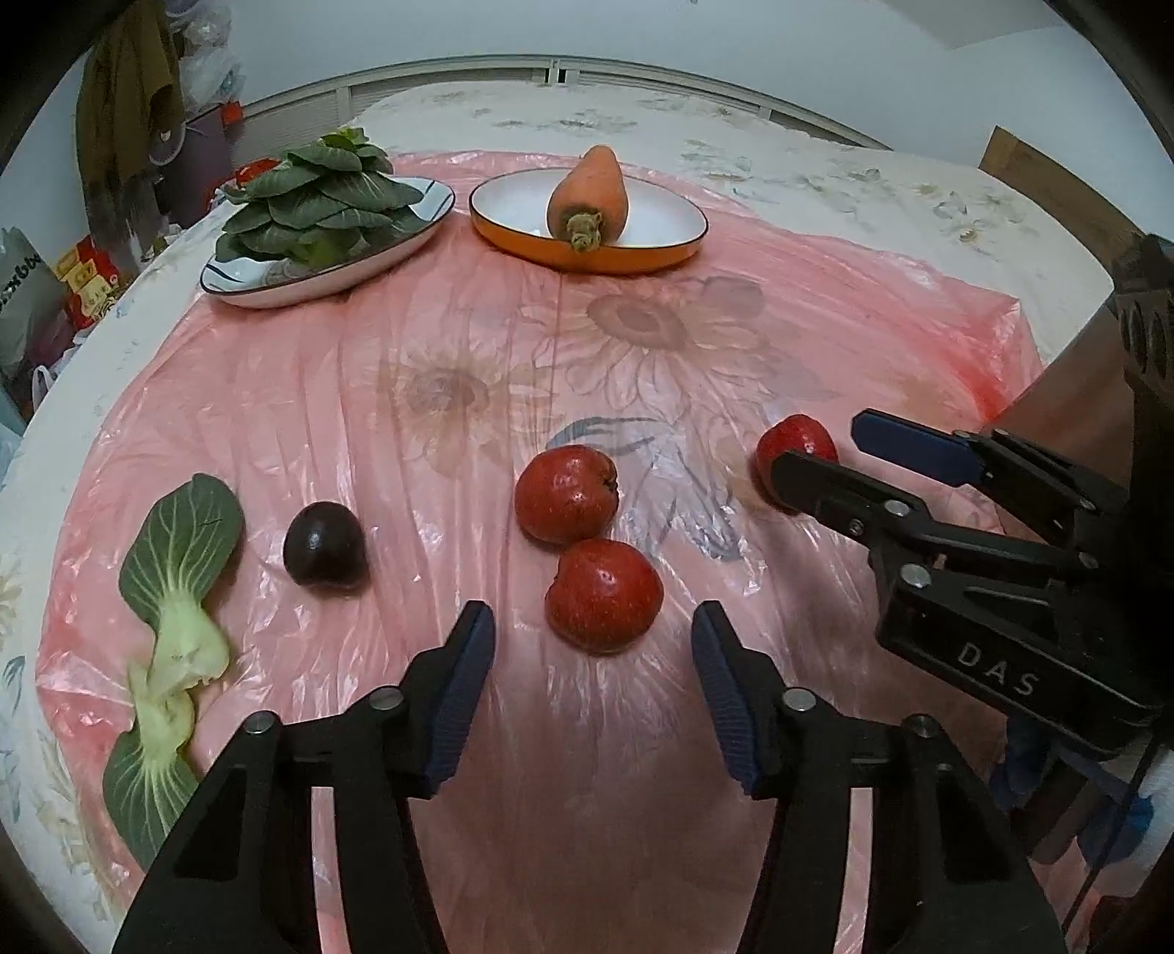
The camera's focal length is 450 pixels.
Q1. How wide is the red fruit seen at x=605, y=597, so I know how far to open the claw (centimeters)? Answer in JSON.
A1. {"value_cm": 3.1}

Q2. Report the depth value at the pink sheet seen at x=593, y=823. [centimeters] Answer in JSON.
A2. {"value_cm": 10.1}

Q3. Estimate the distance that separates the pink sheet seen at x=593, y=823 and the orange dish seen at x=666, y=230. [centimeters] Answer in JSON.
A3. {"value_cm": 33.3}

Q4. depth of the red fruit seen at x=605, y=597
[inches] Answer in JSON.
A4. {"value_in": 4.8}

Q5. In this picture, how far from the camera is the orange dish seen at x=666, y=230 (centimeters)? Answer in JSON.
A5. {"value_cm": 27.6}

